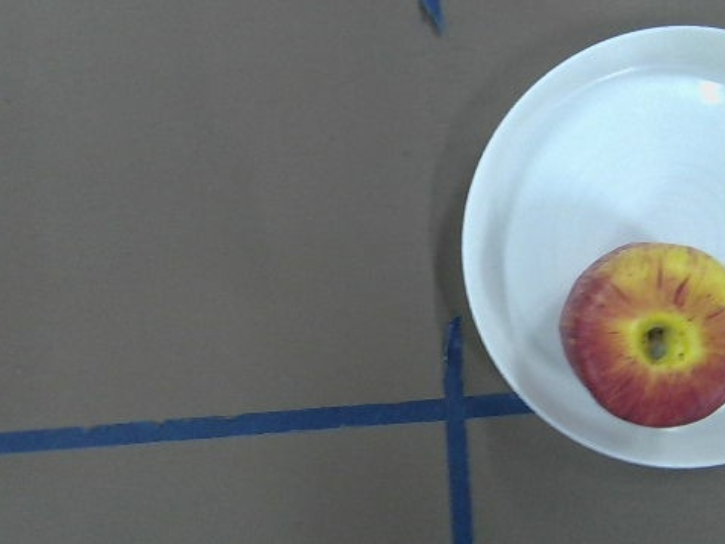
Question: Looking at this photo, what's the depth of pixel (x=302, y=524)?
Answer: 32.5 cm

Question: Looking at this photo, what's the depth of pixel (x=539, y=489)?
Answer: 31.5 cm

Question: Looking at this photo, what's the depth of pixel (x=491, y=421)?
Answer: 31.7 cm

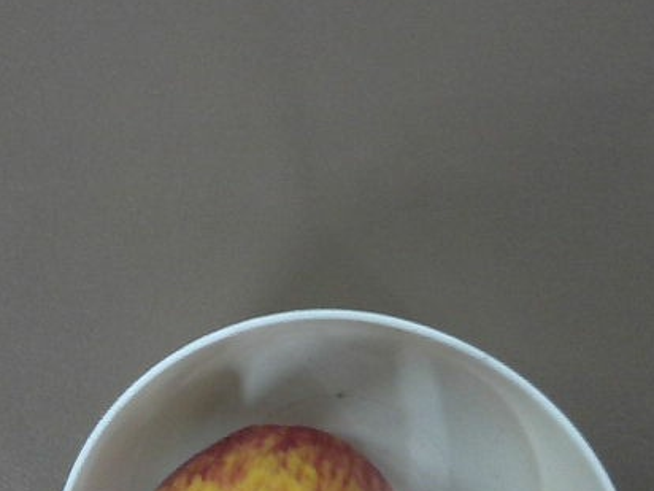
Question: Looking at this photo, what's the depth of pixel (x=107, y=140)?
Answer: 19.6 cm

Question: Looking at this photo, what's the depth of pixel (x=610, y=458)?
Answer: 19.6 cm

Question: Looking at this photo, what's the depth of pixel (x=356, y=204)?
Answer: 19.4 cm

